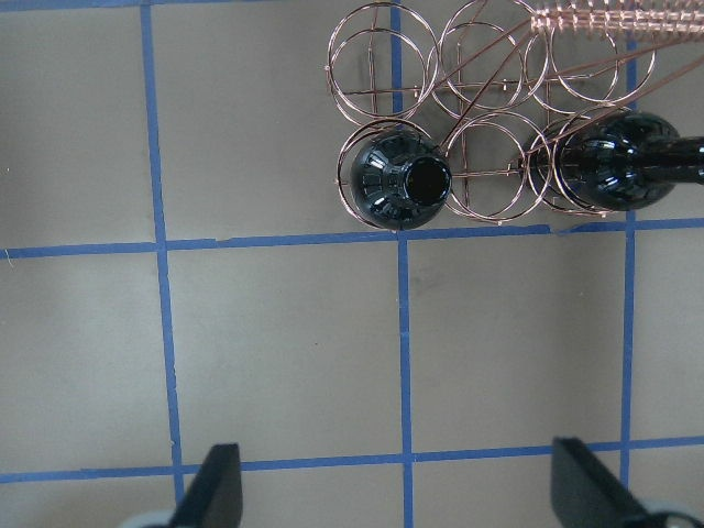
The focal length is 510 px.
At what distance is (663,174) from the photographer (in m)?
0.31

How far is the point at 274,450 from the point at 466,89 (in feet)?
1.39

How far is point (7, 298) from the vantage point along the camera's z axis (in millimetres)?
514

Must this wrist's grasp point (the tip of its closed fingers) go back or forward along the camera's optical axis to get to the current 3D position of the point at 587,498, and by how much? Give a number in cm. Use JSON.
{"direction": "back", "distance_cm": 3.7}

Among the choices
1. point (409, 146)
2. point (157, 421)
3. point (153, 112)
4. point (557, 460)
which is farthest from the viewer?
point (157, 421)

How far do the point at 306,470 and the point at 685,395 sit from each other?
0.42 metres

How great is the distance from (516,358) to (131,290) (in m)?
0.41

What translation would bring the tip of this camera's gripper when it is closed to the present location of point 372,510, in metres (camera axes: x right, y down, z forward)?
(0.004, 0.212, 0.392)

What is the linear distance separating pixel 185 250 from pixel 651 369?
0.51m

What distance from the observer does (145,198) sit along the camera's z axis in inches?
20.03

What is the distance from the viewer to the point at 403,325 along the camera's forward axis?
531 mm

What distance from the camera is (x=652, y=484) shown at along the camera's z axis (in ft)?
1.83

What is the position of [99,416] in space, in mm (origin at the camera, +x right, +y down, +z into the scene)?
(-271, 163, 531)

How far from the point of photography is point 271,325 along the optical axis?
0.53 metres

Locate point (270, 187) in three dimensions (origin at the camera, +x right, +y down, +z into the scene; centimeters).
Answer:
(-8.9, -7.4, 51.2)

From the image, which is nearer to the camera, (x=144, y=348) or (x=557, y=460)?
(x=557, y=460)

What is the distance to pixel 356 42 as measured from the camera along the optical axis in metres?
0.50

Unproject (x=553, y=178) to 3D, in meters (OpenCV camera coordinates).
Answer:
(0.164, -0.069, 0.427)

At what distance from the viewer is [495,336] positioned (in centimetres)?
53.5

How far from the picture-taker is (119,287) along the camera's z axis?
1.697 feet

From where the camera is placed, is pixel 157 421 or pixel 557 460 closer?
pixel 557 460

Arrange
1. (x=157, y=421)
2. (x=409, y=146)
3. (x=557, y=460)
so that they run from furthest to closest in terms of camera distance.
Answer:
(x=157, y=421)
(x=409, y=146)
(x=557, y=460)

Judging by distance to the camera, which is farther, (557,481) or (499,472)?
(499,472)

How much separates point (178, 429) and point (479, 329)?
1.093 ft

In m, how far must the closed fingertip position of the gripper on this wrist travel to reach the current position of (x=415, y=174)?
0.15

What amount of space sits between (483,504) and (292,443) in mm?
220

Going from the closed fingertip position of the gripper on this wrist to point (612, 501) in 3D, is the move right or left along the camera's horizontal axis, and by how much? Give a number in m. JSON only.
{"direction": "right", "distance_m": 0.045}
